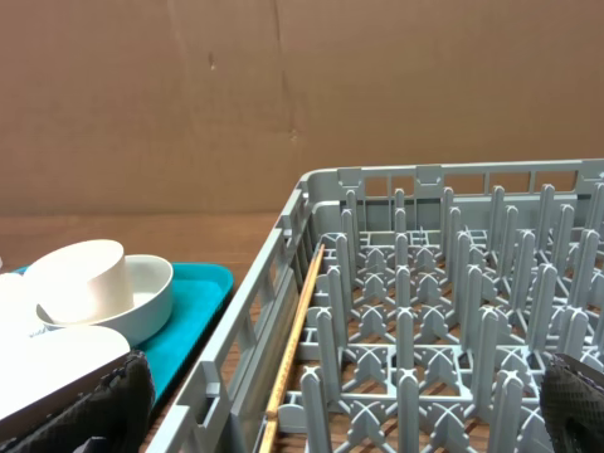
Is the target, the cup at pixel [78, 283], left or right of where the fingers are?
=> left
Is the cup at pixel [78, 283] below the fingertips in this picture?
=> no
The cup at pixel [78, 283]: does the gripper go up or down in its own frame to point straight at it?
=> down
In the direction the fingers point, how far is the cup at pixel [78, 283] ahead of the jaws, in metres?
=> 0.206
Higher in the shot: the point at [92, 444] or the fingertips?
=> the fingertips
